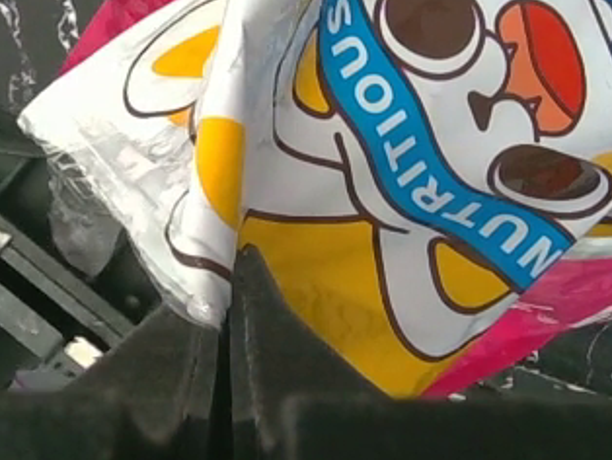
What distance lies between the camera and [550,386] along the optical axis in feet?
1.510

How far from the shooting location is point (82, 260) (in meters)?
0.231

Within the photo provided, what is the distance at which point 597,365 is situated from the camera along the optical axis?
0.442 metres

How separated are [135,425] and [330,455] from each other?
0.012m

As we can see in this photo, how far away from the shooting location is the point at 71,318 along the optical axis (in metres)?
0.228

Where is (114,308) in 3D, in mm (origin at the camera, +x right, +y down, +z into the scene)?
(-57, 23, 227)

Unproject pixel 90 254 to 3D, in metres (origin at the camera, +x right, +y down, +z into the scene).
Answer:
(-0.066, 0.008, 0.230)

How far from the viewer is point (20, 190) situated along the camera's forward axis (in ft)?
0.743

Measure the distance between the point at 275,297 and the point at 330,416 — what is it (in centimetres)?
8.0

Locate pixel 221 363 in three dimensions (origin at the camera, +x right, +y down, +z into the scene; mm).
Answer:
(-10, 16, 93)

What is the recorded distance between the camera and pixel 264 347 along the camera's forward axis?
9.4 centimetres

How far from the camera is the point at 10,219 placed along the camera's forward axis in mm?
224

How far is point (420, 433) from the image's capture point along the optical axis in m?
0.034

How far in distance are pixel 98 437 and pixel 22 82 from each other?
564 millimetres

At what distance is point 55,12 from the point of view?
0.507 m
